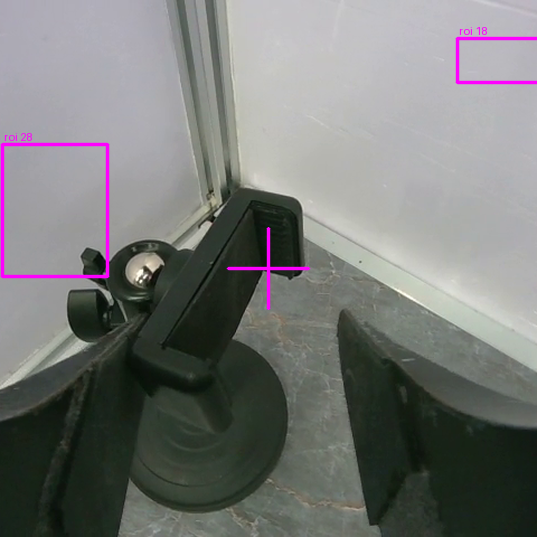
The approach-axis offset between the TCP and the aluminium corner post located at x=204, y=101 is 25 cm.
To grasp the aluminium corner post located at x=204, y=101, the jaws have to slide left.
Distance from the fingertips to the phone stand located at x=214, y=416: 4 cm.
